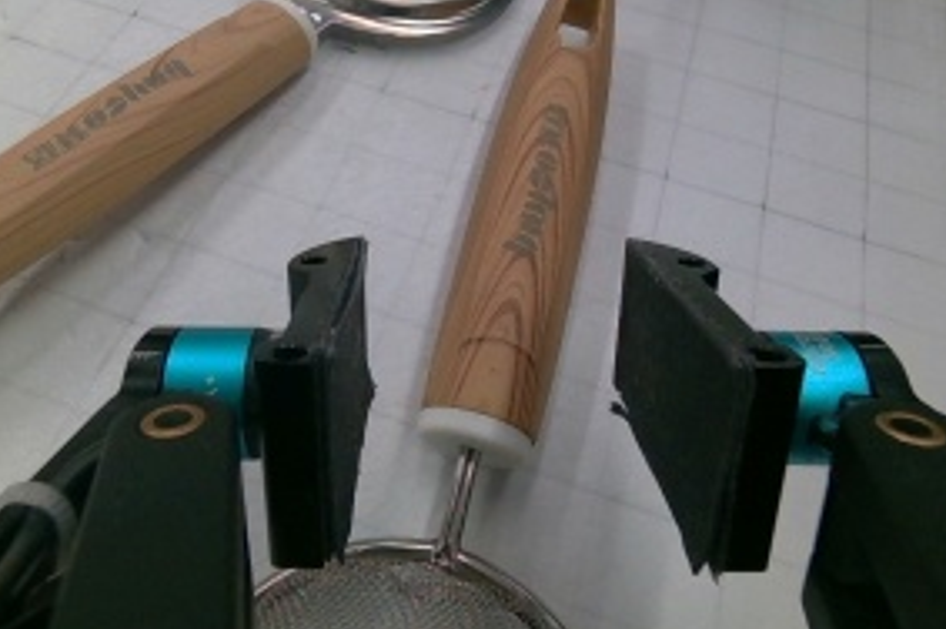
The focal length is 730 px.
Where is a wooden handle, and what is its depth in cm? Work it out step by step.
Position in the image: (71, 172)
Edges: (4, 151), (64, 240)
Size in pixels = √((64 − 4)² + (240 − 151)²) = 107 px
Physical size ≈ 2.0 cm
Distance = focal length × physical size / size in pixels = 730 × 2.0 / 107 = 13.6 cm
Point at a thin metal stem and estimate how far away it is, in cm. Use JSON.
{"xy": [452, 533], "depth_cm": 12.2}
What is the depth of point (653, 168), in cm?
17.5
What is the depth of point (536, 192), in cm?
14.4
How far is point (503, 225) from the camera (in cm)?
14.0
